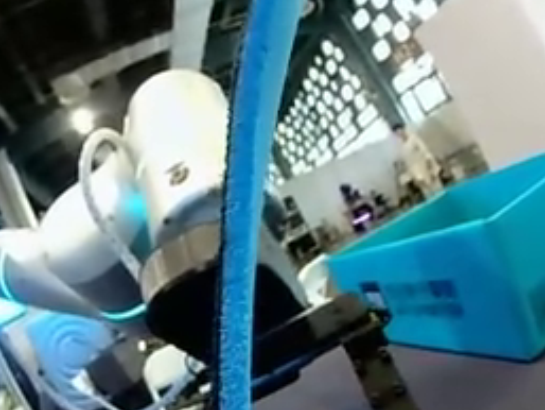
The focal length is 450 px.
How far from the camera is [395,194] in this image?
736.6 cm

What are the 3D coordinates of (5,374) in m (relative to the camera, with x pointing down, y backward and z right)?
(1.643, -3.704, -2.716)

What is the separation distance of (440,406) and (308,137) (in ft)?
27.546

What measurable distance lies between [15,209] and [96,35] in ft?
9.374

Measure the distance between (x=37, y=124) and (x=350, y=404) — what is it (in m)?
7.237

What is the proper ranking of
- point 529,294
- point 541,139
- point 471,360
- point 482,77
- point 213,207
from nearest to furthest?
point 213,207
point 529,294
point 471,360
point 541,139
point 482,77

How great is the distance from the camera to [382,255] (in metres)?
0.534

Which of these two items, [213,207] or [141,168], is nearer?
[213,207]

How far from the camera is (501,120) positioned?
5364 mm

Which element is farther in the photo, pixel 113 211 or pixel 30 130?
pixel 30 130

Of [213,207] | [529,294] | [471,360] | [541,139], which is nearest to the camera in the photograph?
[213,207]

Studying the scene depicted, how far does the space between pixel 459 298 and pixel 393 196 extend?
7198mm

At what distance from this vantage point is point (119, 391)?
2.288 meters

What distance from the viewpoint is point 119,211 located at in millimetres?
336

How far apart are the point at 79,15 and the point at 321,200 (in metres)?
5.030

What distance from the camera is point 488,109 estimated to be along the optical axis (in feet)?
17.984

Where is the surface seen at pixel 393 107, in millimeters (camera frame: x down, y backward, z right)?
(-1704, -7349, 2058)

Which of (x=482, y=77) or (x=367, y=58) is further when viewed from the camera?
(x=367, y=58)

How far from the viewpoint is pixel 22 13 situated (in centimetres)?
479.0

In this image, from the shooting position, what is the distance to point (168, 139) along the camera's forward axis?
32.0cm

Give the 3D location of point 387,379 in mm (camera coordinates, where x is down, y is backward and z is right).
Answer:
(82, -200, 57)

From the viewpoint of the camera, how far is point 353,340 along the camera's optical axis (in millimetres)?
214

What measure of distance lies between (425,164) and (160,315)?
7.252 metres
